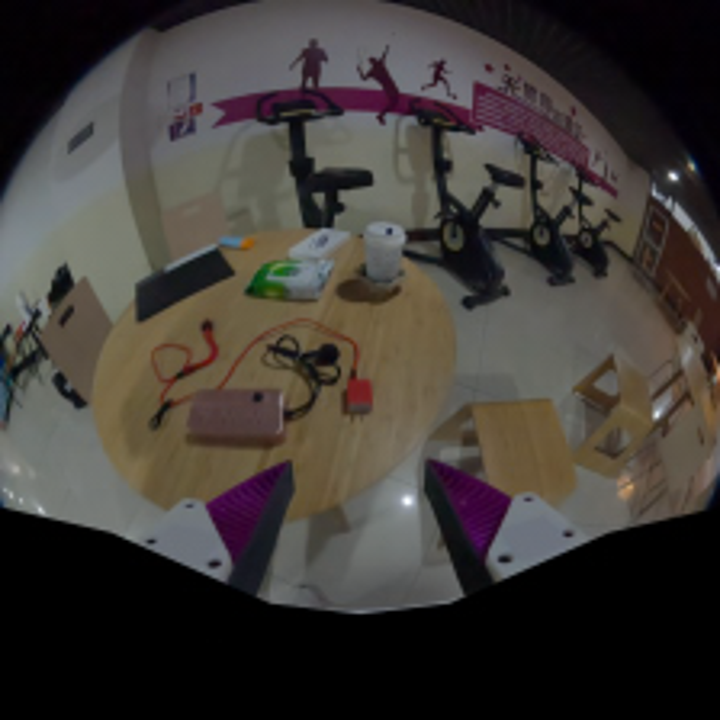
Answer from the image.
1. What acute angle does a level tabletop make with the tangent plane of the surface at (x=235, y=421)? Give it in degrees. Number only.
3
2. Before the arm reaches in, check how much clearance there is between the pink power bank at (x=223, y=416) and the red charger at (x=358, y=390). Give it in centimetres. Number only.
10
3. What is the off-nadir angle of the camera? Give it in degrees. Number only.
41
